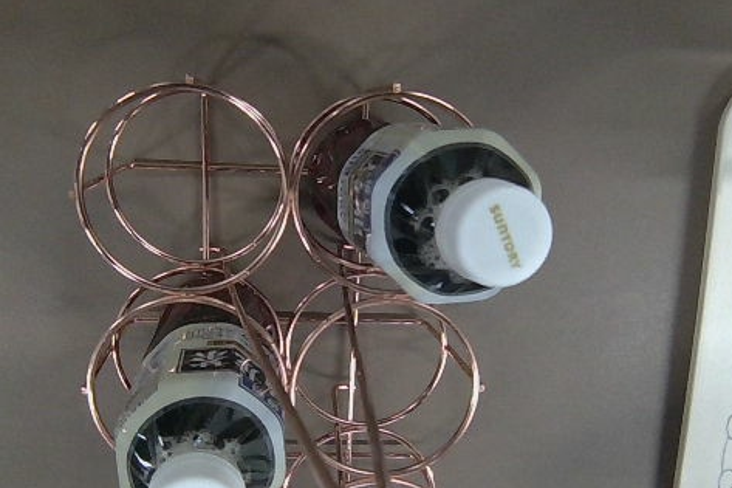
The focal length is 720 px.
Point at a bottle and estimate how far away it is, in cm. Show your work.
Location: (198, 442)
Edge pixels: (126, 408), (284, 467)
Apparent size = sqrt((284 - 126)**2 + (467 - 408)**2) = 169 px
Actual size ~ 6.3 cm
Distance from the camera = focal length * actual size / apparent size = 720 * 6.3 / 169 = 26.8 cm
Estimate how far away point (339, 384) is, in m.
0.446
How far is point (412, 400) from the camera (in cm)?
45.5
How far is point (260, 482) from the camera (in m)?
0.261
